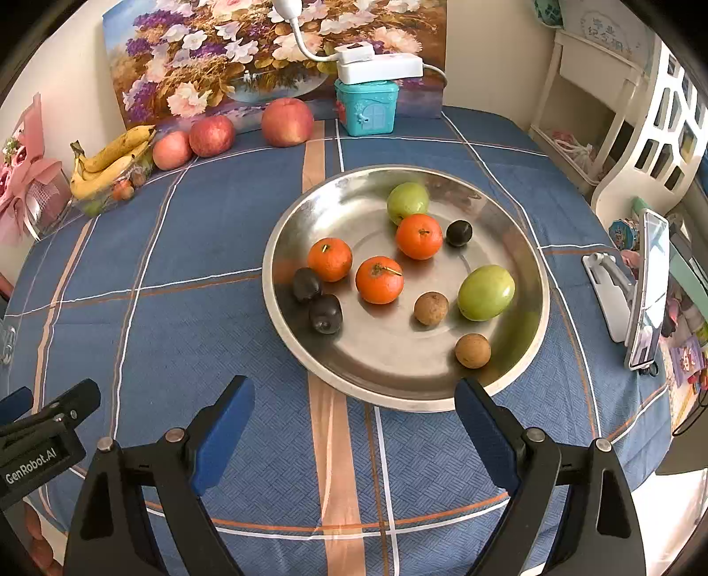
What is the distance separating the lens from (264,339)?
0.668 feet

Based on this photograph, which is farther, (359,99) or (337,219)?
(359,99)

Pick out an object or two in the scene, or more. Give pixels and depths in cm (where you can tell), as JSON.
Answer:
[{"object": "stand", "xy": [646, 288]}, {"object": "round metal plate", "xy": [527, 248], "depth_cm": 20.6}, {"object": "teal box", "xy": [367, 109], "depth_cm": 30.8}]

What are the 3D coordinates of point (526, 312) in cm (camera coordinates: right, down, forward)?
(14.2, 0.6, 18.8)

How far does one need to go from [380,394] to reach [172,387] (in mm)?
170

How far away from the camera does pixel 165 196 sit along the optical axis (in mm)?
299

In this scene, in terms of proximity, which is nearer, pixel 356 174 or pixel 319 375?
pixel 319 375

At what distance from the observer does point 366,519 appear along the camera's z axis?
5.45 inches

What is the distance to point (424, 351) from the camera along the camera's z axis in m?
0.196

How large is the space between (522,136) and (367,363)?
1.749ft

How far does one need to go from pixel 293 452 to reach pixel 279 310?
0.099 m

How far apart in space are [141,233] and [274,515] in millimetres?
354

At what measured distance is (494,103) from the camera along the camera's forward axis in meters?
0.408

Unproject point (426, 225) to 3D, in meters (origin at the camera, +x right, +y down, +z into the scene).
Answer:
(0.061, -0.065, 0.210)

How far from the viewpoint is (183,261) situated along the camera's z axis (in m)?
0.244

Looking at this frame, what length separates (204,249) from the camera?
9.83 inches

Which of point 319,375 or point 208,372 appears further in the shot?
point 208,372

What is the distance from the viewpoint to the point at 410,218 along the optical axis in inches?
8.58
